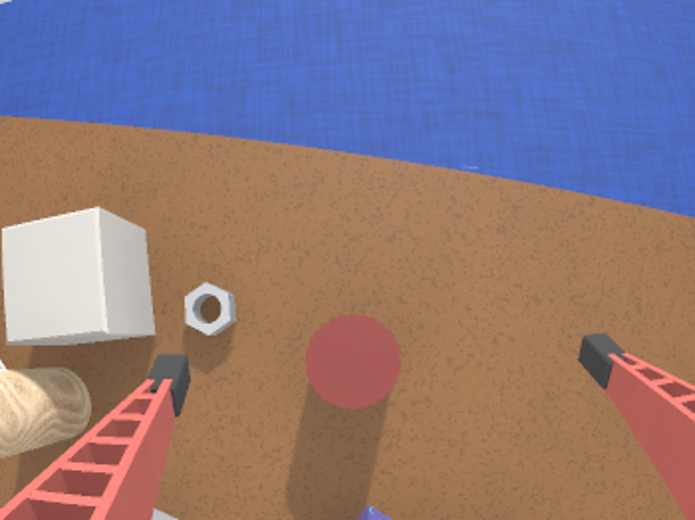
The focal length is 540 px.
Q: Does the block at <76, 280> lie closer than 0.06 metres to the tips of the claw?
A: No.
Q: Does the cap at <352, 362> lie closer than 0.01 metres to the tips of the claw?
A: No.
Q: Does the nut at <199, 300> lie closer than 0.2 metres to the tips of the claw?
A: Yes.
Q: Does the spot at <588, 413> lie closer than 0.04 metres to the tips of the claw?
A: No.
